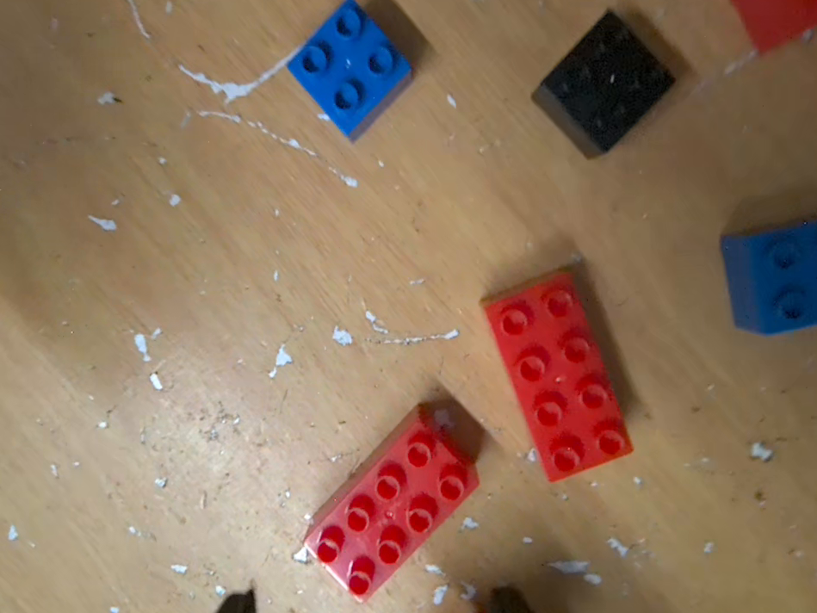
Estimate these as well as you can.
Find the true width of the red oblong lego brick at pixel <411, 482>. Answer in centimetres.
3.3 centimetres
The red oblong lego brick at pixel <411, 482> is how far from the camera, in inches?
8.3 inches
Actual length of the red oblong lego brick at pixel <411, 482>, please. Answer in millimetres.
65 millimetres
